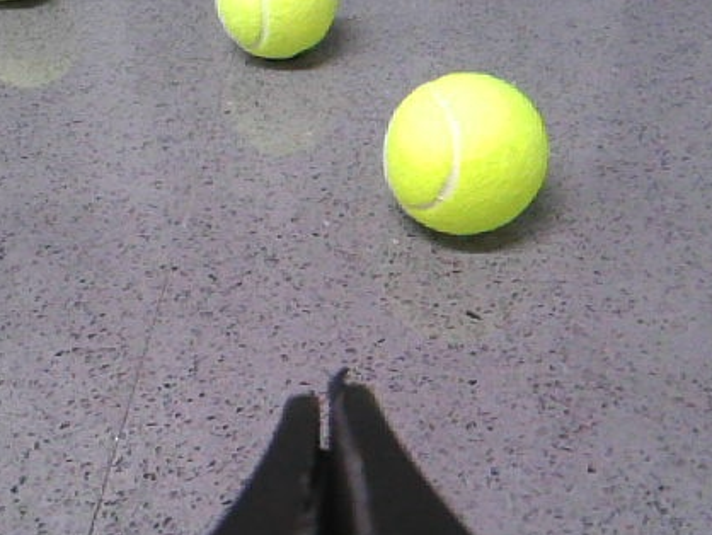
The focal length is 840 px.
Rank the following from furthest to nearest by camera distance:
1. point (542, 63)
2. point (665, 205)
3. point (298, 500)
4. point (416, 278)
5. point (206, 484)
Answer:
point (542, 63)
point (665, 205)
point (416, 278)
point (206, 484)
point (298, 500)

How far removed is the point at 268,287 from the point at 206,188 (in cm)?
7.6

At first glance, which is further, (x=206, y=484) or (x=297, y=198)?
(x=297, y=198)

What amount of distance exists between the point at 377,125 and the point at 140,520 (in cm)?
24.0

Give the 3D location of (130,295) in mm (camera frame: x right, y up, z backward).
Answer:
(-90, -11, -332)

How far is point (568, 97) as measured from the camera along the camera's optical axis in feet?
1.477

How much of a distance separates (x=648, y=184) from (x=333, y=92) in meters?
0.169

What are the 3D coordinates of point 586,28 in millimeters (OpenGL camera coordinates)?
(140, 146, -514)

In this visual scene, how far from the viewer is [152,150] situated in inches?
16.16

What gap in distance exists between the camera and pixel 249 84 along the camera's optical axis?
46.1 cm

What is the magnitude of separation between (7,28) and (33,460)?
1.117 ft

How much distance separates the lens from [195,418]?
0.288m

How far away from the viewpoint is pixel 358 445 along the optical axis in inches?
3.80

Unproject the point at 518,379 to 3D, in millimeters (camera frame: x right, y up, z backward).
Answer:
(57, -39, -303)

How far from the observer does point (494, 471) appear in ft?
0.900

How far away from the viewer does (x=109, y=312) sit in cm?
32.5

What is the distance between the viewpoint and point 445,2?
0.542m

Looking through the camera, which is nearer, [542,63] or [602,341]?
[602,341]

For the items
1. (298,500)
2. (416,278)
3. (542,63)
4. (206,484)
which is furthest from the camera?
(542,63)

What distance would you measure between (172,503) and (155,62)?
297mm

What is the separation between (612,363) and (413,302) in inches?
2.97

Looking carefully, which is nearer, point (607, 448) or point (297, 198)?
point (607, 448)

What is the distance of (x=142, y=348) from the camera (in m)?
0.311
